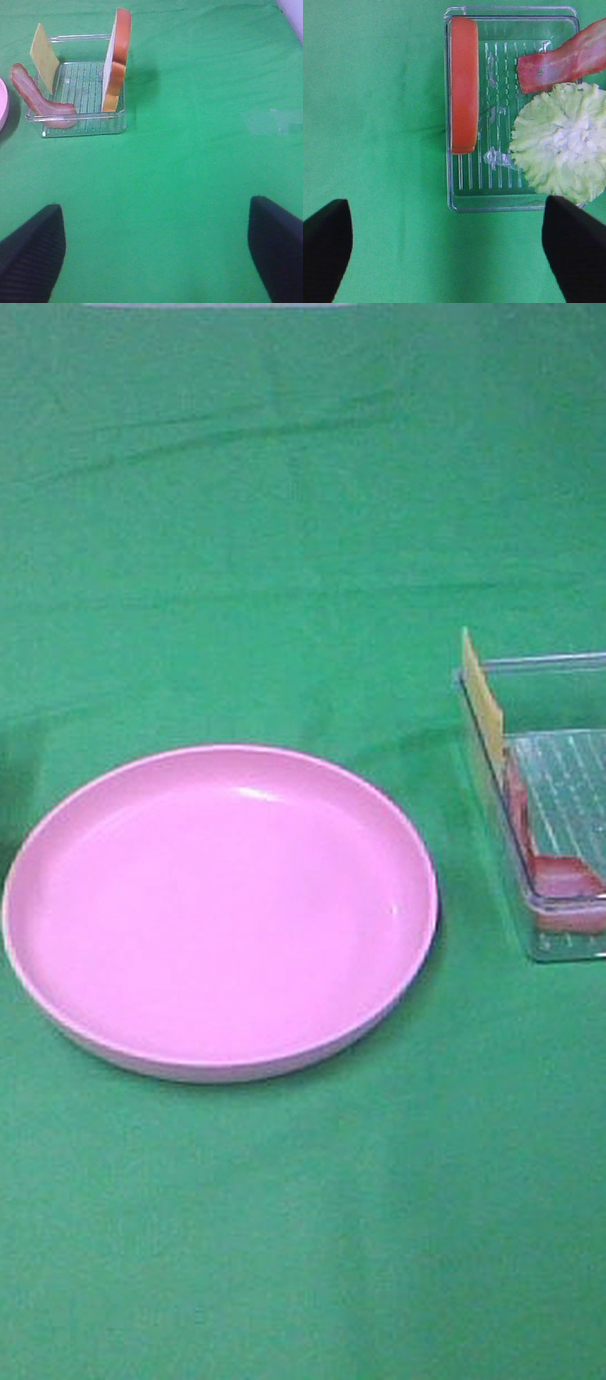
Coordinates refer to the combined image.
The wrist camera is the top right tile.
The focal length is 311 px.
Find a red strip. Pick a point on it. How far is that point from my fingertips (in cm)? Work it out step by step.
Where the fingertips would meet: pixel (446, 219), depth: about 12.1 cm
Red strip: pixel (464, 82), depth: about 22.6 cm
Ahead = object depth - fingertip depth = 22.6 - 12.1 = 10.5 cm
Right of the fingertips: about 1.4 cm
Down from the fingertips: about -7.1 cm
Distance = sqrt(ahead^2 + right^2 + down^2) = sqrt(10.5^2 + 1.4^2 + (-7.1)^2) = 12.8 cm
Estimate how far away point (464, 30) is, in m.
0.226
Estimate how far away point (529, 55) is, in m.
0.351
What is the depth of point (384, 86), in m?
0.342
